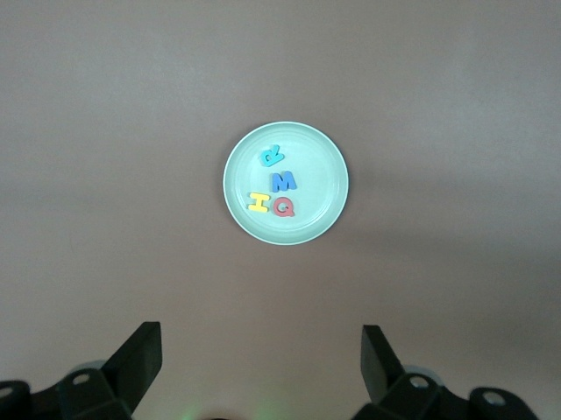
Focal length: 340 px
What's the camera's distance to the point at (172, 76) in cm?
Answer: 52.8
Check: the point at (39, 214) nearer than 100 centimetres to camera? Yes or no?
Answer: Yes.
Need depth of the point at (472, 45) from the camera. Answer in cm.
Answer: 51.8
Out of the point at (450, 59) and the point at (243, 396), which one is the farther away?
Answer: point at (243, 396)
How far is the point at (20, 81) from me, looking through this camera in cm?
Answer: 53.0
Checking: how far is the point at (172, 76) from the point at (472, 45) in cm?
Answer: 46.6
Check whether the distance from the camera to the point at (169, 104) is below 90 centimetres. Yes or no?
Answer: Yes.
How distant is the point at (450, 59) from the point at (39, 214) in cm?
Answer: 72.4
